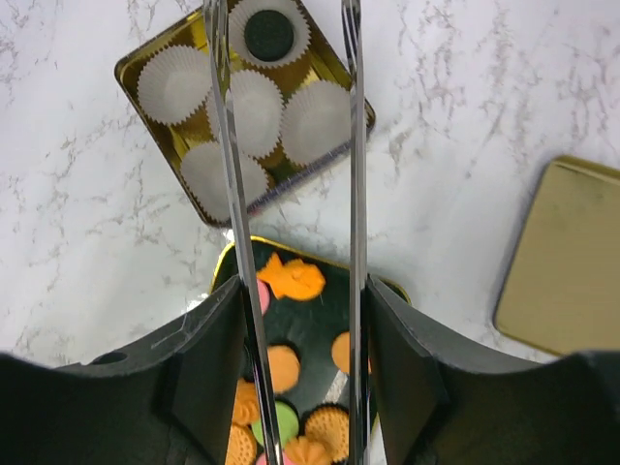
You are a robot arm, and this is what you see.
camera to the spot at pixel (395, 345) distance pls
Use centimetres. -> 9.4 centimetres
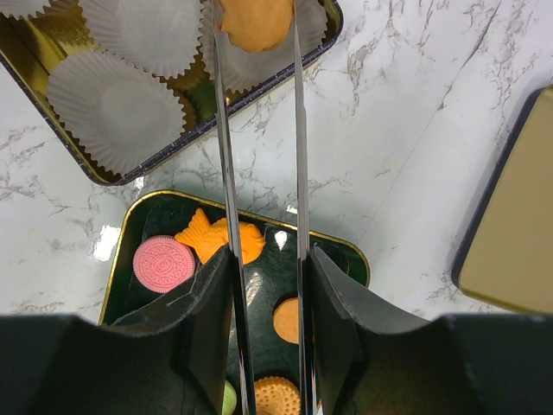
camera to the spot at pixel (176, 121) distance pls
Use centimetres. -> 20.9 centimetres
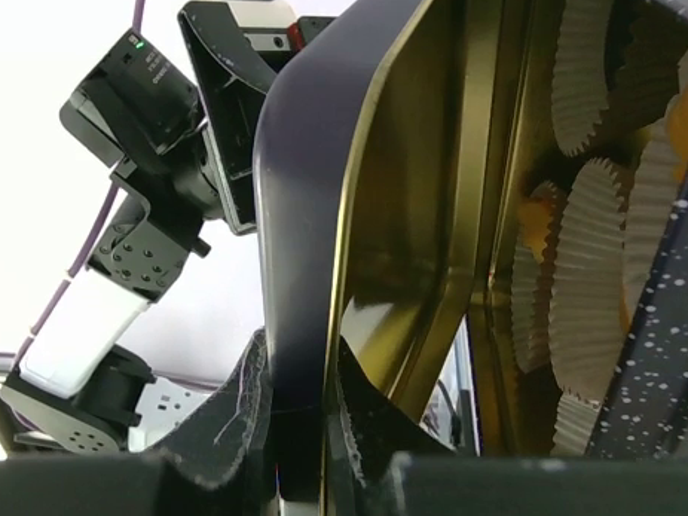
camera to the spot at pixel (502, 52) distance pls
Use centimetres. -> 23.1 centimetres
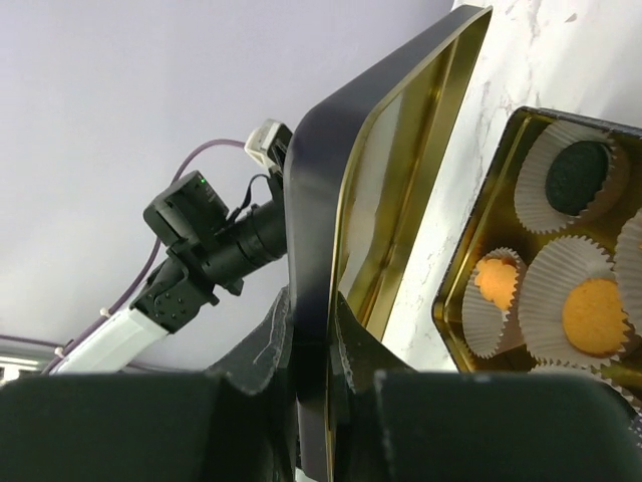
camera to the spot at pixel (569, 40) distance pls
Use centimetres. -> 29.3 centimetres
